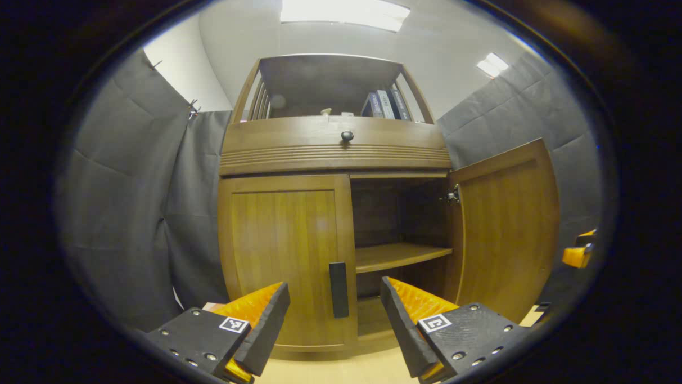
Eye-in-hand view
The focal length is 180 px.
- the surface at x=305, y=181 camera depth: 36 cm
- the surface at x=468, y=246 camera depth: 33 cm
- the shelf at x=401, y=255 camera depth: 43 cm
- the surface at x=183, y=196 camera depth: 74 cm
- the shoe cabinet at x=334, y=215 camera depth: 36 cm
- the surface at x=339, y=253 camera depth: 34 cm
